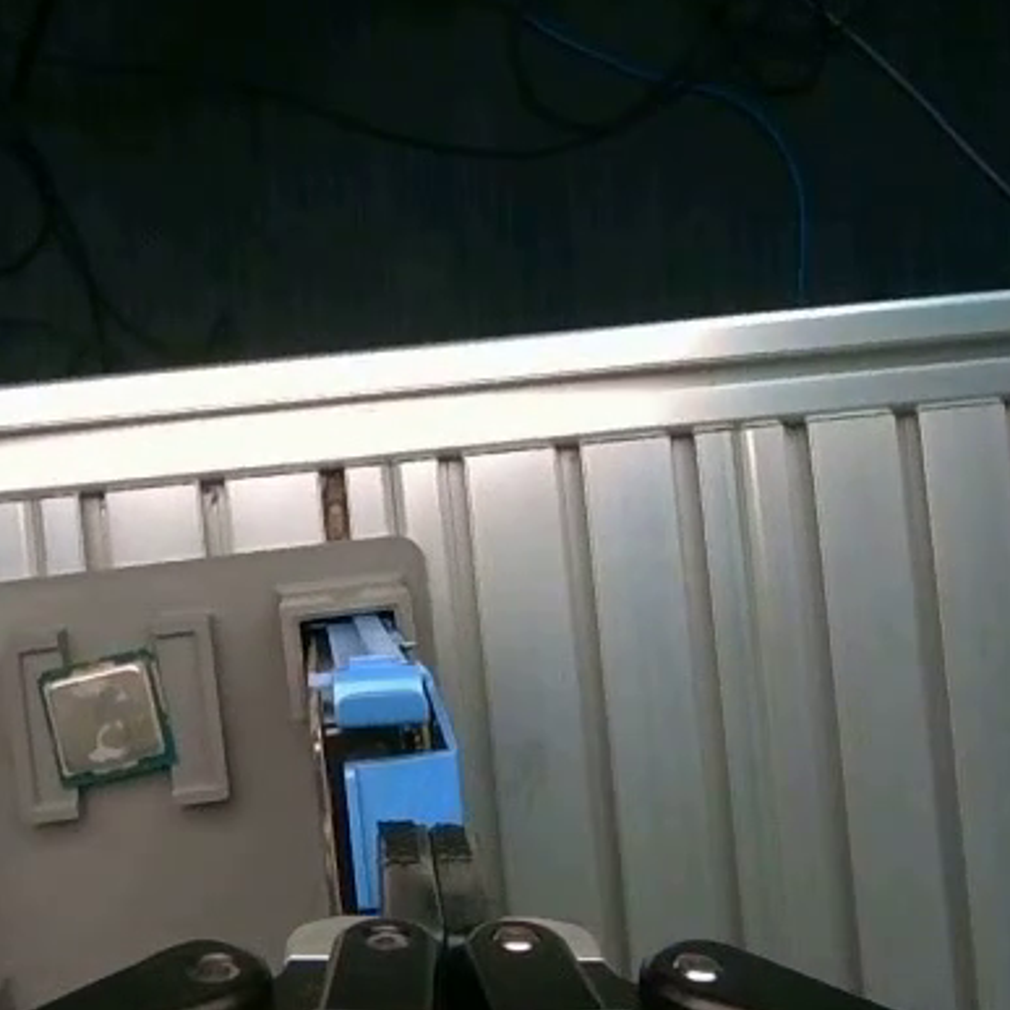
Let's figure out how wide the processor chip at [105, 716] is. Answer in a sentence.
I'd put it at 3.5 centimeters.

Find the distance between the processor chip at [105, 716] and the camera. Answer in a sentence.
The processor chip at [105, 716] sits about 32.0 centimeters away.

